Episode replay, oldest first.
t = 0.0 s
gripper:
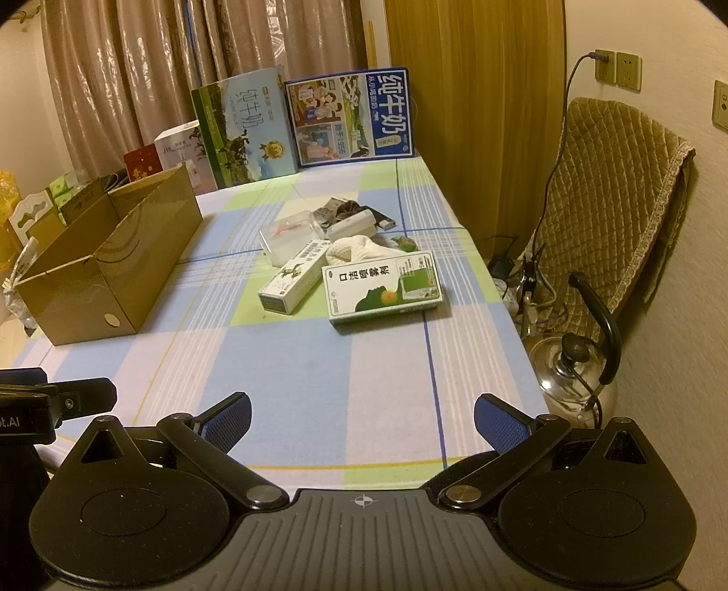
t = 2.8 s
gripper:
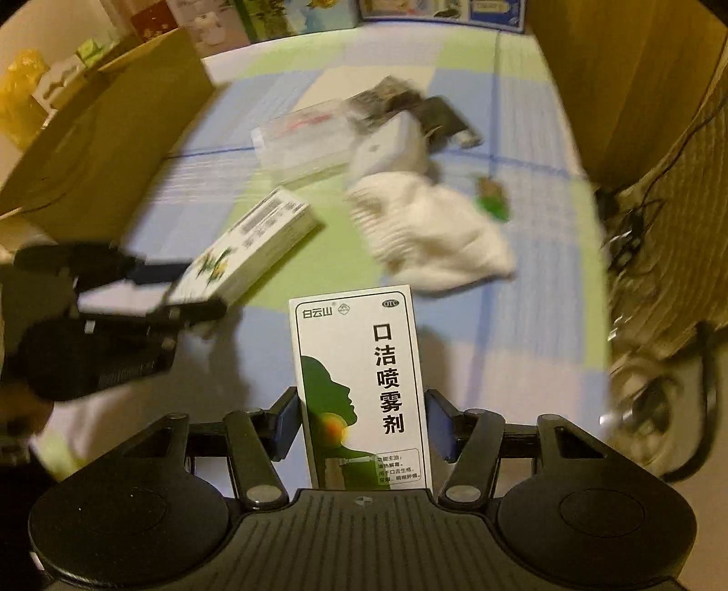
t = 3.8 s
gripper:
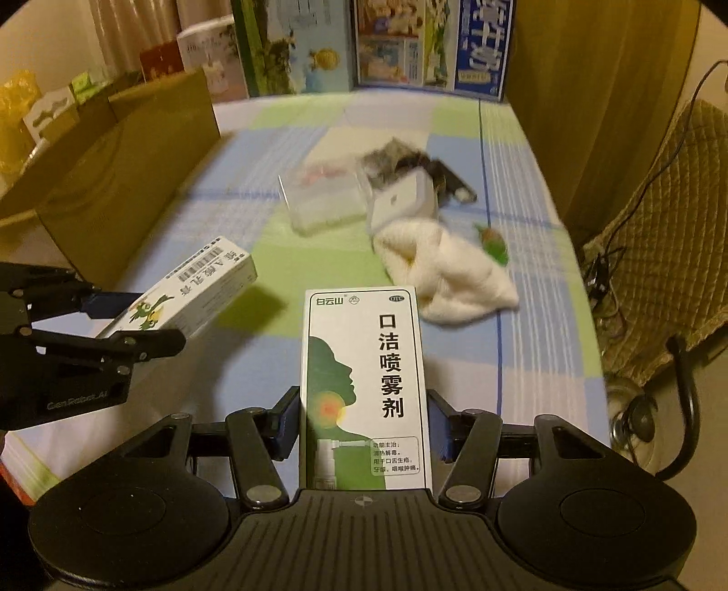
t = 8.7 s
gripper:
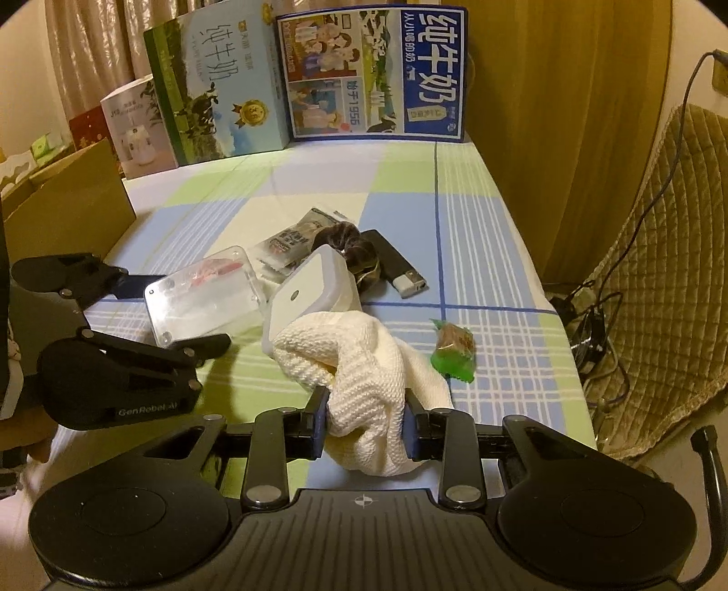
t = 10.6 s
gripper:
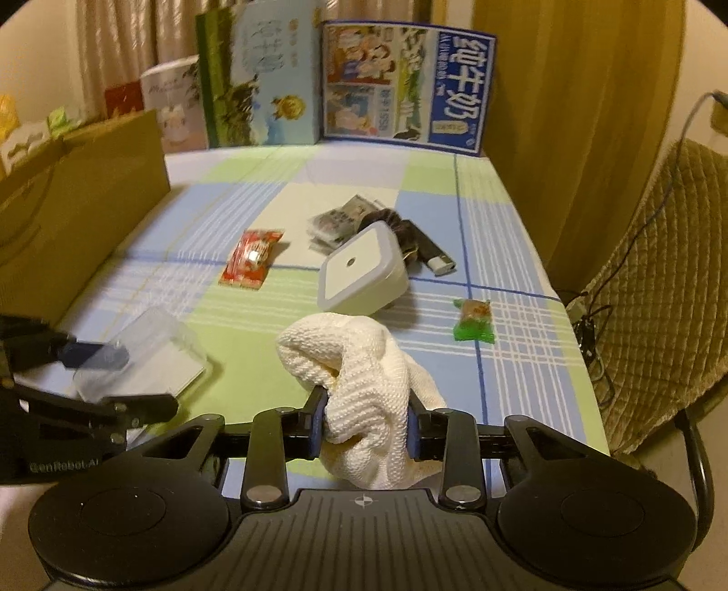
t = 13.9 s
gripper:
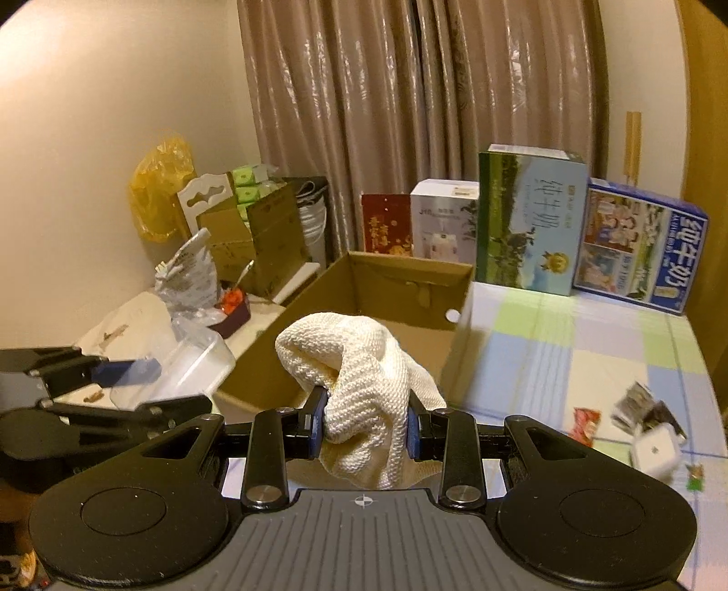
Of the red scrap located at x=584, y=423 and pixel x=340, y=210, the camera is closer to the red scrap located at x=584, y=423.
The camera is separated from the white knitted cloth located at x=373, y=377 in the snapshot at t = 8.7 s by 12.1 centimetres.
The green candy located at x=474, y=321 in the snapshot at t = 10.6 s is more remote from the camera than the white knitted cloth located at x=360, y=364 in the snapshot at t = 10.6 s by 11.6 centimetres.
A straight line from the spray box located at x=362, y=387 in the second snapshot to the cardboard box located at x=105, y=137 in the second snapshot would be 37.2 centimetres long.
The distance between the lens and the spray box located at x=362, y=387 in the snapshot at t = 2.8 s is 12.9 centimetres.
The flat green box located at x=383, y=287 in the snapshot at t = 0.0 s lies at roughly 33.9 centimetres from the camera.
